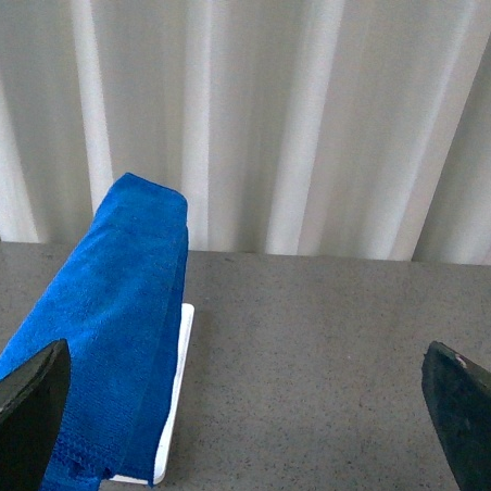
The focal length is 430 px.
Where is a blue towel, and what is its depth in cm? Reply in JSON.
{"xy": [112, 301], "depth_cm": 33.6}
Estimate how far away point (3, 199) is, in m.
0.671
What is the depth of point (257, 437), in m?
0.410
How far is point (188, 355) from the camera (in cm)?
50.1
